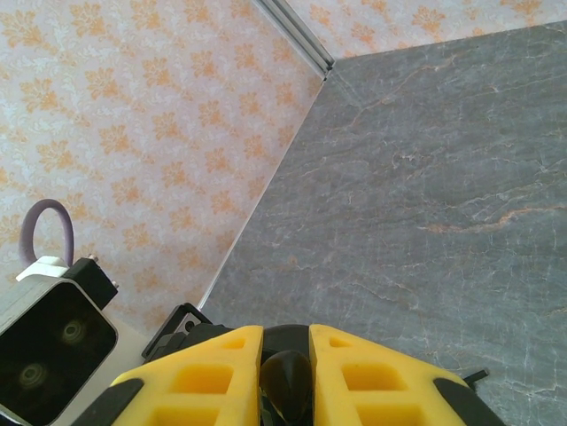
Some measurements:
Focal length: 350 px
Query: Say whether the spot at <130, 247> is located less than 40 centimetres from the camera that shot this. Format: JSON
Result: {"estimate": false}
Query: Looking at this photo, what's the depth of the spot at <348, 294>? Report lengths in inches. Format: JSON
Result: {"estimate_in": 18.8}
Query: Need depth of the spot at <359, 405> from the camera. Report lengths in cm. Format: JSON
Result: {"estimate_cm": 5.7}
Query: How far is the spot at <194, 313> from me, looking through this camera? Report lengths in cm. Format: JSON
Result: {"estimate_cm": 19.2}
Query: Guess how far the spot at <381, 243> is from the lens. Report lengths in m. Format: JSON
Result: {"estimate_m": 0.477}
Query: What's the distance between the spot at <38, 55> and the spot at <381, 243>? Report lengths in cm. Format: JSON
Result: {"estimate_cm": 58.9}
